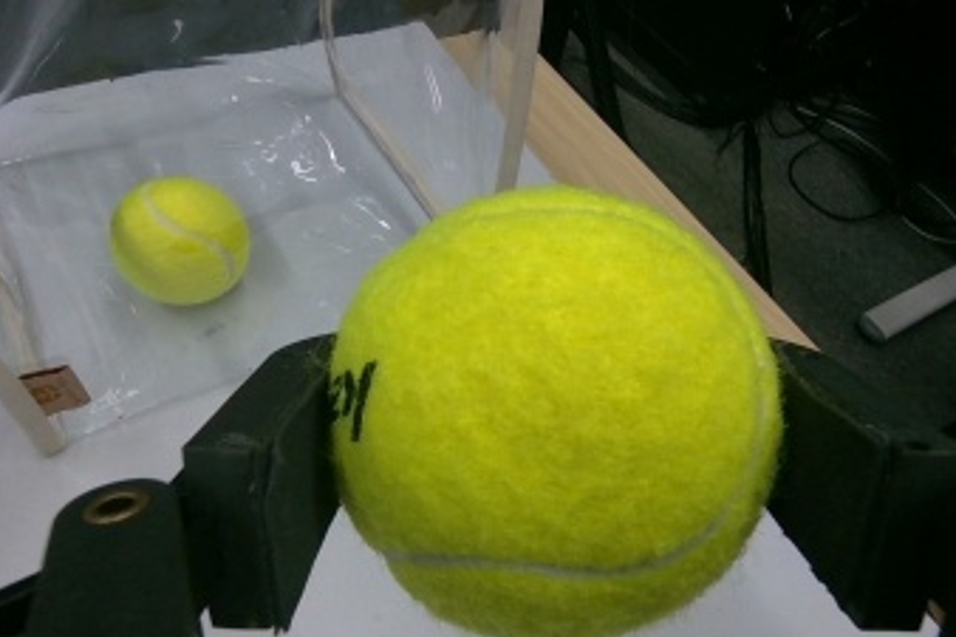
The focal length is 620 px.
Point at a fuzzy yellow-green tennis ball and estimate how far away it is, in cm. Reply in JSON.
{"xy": [555, 380], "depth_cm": 7.1}
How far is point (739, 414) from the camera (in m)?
0.075
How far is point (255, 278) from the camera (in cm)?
35.8
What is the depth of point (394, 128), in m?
0.444
